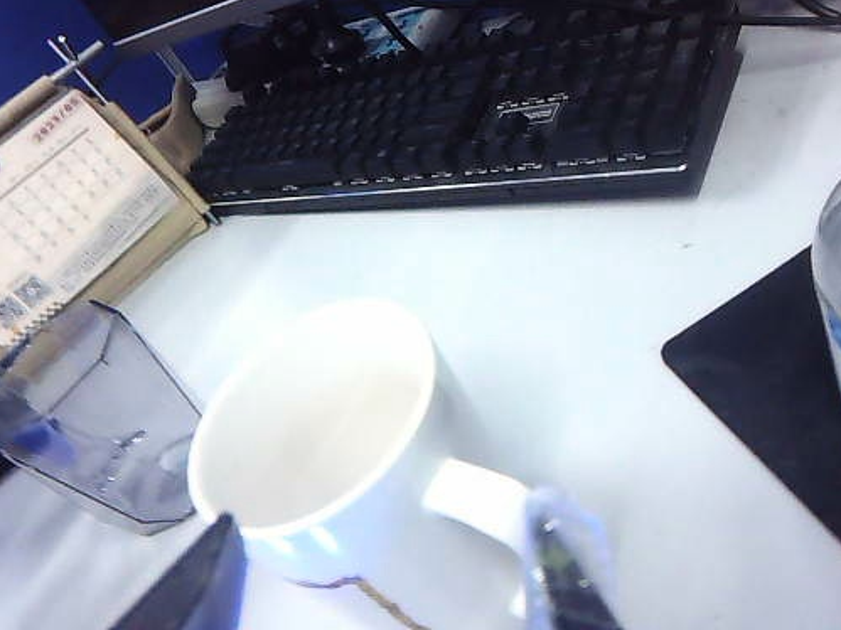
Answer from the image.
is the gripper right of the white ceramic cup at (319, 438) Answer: yep
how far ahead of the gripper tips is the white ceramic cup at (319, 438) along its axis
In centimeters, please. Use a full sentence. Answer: Along the tool axis, the white ceramic cup at (319, 438) sits beyond the tool tip by 12.7 cm.
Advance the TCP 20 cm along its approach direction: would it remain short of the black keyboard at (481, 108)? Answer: yep
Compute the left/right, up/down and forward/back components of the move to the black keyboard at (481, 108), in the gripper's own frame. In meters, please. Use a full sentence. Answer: In gripper coordinates, the offset from the fingertips to the black keyboard at (481, 108) is 0.018 m right, 0.110 m down and 0.390 m forward.
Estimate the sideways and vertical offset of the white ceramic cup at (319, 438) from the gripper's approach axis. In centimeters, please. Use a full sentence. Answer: The alignment correction needed for the white ceramic cup at (319, 438) in the gripper's frame is 4.1 cm left and 12.4 cm down.
